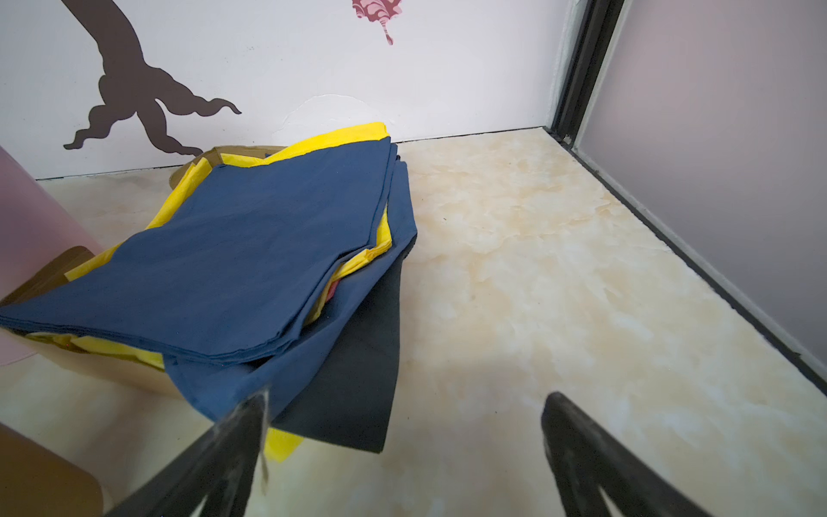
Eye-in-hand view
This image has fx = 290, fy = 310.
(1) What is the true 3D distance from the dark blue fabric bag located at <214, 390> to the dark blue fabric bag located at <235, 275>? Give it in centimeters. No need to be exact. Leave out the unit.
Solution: 8
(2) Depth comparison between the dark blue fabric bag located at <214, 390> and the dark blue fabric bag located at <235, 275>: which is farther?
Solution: dark blue fabric bag located at <235, 275>
